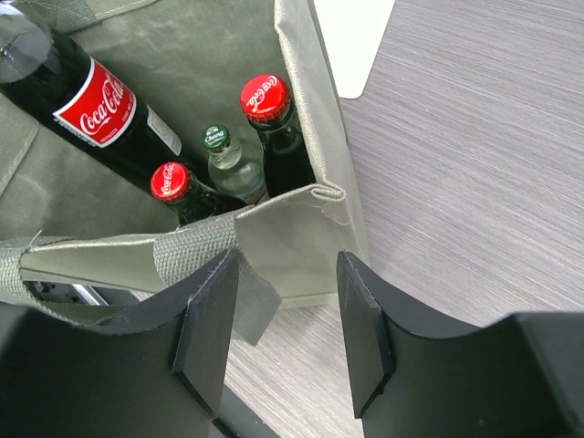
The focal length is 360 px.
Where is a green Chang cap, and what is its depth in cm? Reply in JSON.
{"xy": [215, 136], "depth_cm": 32.9}
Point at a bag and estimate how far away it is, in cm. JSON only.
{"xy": [187, 55], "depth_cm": 29.5}
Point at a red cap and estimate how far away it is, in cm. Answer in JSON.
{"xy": [265, 99], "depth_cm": 18.7}
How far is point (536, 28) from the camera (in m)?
0.486
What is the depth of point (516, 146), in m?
0.436
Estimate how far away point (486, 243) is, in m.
0.406
